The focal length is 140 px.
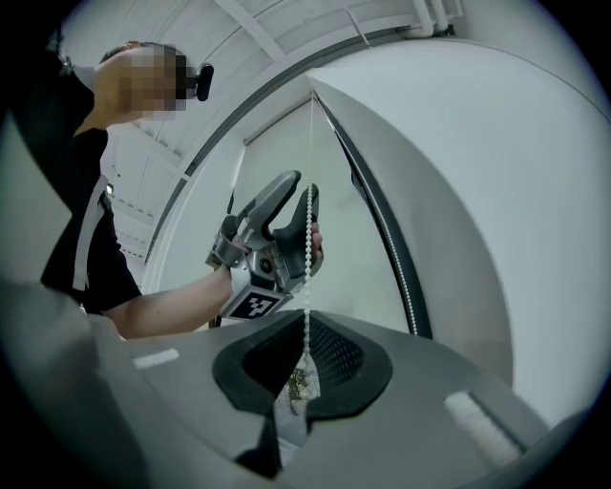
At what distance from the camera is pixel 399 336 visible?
0.061m

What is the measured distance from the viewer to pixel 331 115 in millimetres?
609

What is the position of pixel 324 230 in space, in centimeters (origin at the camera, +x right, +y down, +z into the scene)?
(4.3, -3.5, 41.6)

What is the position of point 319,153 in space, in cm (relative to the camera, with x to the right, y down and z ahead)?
(4.2, -37.5, 54.8)

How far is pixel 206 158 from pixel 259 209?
6.025 feet

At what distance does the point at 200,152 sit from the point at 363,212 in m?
1.946

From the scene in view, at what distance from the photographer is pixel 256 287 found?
13.9 cm

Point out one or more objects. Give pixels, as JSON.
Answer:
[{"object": "bead chain", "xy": [308, 257]}]

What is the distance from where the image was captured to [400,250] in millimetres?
276

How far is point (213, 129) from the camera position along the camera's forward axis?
1038mm

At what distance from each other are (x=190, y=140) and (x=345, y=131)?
1.872m

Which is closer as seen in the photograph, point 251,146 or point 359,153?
point 359,153

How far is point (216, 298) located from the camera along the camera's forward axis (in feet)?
0.572

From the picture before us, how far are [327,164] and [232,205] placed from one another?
2.033 feet

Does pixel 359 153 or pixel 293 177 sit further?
pixel 359 153

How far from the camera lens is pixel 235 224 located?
185 mm

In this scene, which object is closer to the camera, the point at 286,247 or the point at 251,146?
the point at 286,247

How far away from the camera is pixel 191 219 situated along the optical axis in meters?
0.590
